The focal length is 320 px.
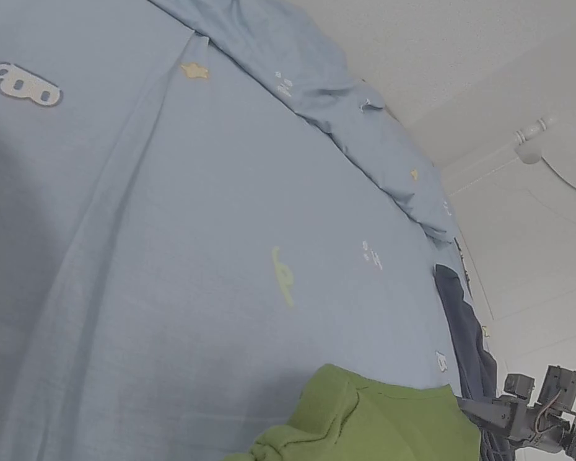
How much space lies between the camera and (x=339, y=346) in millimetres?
262

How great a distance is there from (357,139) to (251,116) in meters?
0.27

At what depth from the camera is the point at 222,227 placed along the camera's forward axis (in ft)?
0.75

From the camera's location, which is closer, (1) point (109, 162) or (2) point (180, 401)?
(2) point (180, 401)

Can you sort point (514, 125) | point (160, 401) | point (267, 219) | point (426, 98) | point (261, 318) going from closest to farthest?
point (160, 401)
point (261, 318)
point (267, 219)
point (514, 125)
point (426, 98)

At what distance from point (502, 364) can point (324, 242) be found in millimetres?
893

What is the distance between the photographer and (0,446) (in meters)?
0.07

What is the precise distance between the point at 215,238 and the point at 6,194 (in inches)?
5.05

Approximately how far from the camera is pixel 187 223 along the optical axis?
204 millimetres

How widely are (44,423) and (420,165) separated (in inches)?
32.50

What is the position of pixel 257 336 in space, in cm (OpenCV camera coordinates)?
(-1.9, 6.7, 19.7)

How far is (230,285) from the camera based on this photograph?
0.666ft

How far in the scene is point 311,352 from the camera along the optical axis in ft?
0.75

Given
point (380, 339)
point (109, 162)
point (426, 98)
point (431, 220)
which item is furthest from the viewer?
point (426, 98)

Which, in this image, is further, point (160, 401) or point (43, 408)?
point (160, 401)

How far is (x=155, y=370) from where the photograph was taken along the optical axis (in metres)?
0.13

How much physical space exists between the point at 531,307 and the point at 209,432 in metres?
1.10

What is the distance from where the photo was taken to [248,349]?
185mm

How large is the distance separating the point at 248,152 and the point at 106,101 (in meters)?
0.14

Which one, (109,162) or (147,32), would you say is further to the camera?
(147,32)

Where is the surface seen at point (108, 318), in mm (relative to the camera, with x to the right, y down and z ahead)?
(-82, 38, 129)

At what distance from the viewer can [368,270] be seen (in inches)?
15.42

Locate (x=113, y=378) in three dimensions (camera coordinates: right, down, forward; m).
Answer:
(-0.075, 0.061, 0.116)
